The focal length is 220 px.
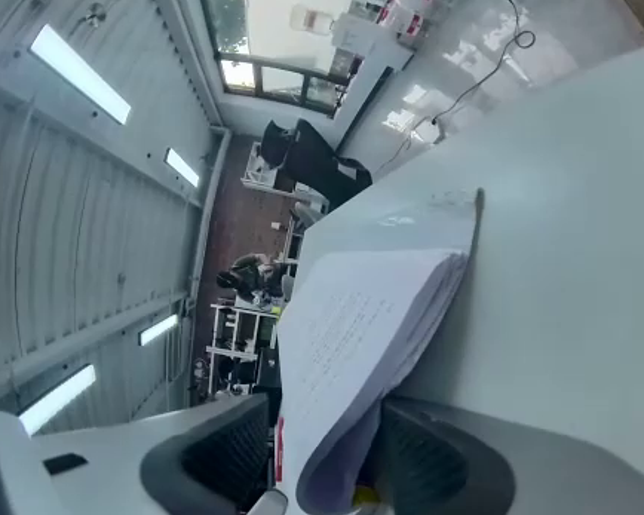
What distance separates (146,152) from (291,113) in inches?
97.96

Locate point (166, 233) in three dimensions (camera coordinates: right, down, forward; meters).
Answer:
(-2.645, -0.469, 3.419)

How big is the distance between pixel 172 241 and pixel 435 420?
4.522 meters

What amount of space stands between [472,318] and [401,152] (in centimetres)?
209.0

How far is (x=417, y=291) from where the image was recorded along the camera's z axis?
0.267ft

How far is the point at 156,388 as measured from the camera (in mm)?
3150

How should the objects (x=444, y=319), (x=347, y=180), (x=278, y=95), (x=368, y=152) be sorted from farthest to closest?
(x=278, y=95) → (x=368, y=152) → (x=347, y=180) → (x=444, y=319)

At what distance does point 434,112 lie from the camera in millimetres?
1419

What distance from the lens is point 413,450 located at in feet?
0.183

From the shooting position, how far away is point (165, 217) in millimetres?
3281

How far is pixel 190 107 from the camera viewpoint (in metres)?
3.195

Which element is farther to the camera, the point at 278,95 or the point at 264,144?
the point at 278,95

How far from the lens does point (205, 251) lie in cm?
434.9

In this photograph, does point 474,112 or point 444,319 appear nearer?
point 444,319

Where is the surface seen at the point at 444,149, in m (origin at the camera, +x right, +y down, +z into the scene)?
(0.068, -0.063, 0.113)

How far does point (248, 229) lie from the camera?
175.72 inches

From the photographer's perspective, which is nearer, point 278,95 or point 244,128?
point 278,95

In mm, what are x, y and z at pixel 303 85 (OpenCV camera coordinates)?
(-304, -2878, 3321)

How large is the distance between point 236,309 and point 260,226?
5.664 ft

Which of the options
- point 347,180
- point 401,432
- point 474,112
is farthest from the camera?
point 347,180

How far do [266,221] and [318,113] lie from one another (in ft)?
7.479

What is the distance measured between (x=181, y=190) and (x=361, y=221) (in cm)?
425.6

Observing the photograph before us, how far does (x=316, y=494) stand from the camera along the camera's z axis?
71mm
